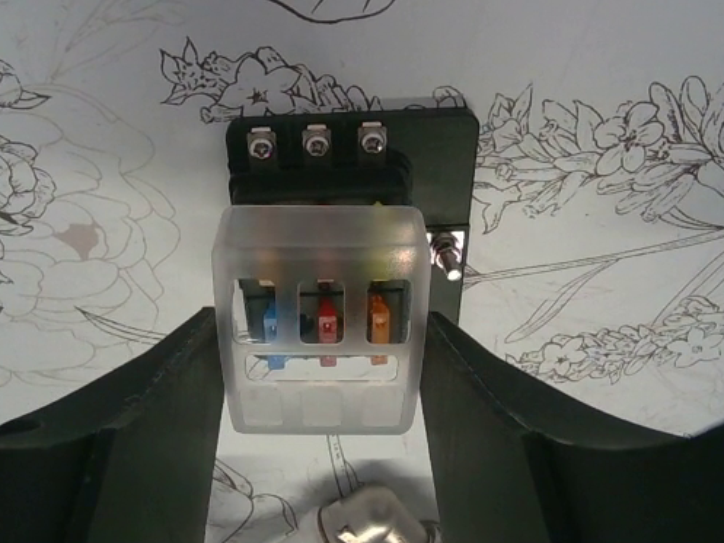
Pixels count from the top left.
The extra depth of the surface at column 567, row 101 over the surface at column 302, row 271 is 2.8 cm.
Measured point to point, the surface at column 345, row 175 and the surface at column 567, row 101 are 6.7 cm apart.
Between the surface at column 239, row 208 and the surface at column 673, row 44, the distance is 12.6 cm.
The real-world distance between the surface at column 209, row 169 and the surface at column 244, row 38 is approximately 3.9 cm.
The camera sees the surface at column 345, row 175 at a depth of 15.5 cm.
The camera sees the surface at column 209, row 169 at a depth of 16.3 cm.
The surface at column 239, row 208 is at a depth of 14.2 cm.
